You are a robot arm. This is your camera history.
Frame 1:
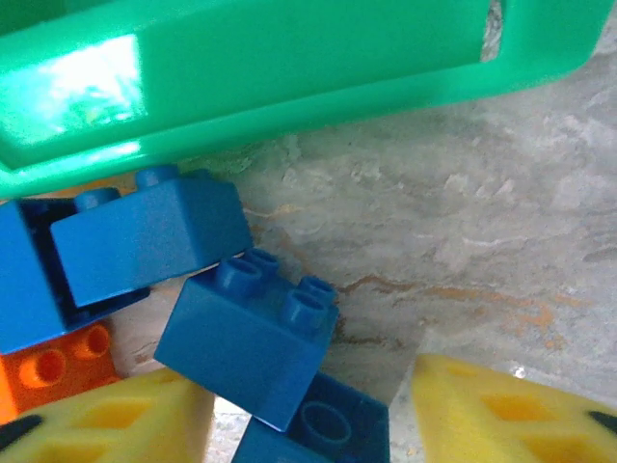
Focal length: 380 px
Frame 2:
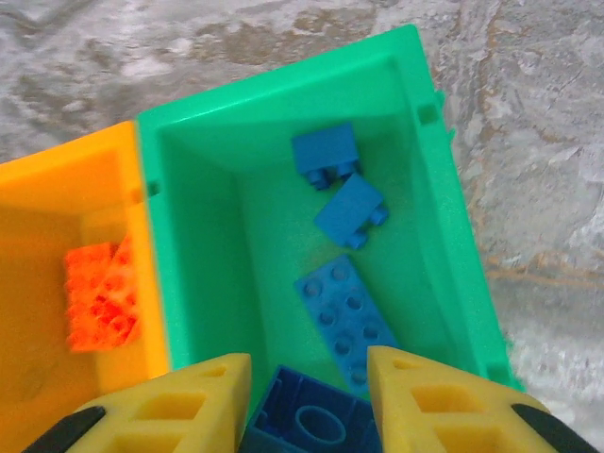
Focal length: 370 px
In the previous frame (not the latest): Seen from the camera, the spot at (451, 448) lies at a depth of 6.7 centimetres.
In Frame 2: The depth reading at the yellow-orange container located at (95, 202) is 22.8 centimetres.
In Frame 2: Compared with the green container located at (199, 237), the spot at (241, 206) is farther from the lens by 5.4 centimetres.
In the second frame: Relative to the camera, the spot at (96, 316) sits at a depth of 20.8 centimetres.
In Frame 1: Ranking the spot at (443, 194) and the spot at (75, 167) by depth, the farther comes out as the spot at (443, 194).
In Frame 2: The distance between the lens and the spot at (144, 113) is 15.7 centimetres.
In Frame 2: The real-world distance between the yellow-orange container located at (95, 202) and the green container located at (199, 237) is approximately 10.4 centimetres.
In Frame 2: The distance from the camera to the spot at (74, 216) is 24.5 centimetres.
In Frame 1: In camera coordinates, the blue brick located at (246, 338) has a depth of 7.1 centimetres.
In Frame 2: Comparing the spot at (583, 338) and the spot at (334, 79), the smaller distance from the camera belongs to the spot at (334, 79).
